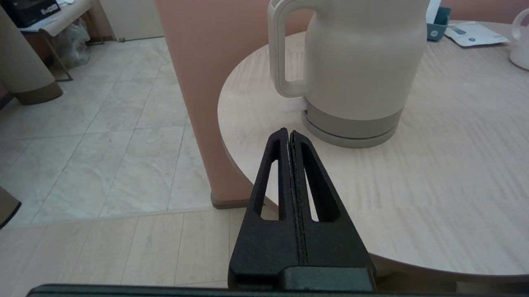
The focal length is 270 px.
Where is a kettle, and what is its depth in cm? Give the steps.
Position in the image: (359, 70)
Edges: (270, 74), (415, 74)
Span in pixels = 415 − 270 = 145 px
True span ≈ 16.7 cm
Depth = focal length × true span ÷ span in pixels = 270 × 16.7 ÷ 145 = 31.1 cm
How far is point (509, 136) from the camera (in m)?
0.369
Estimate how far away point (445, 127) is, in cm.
38.5
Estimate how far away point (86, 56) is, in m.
2.124
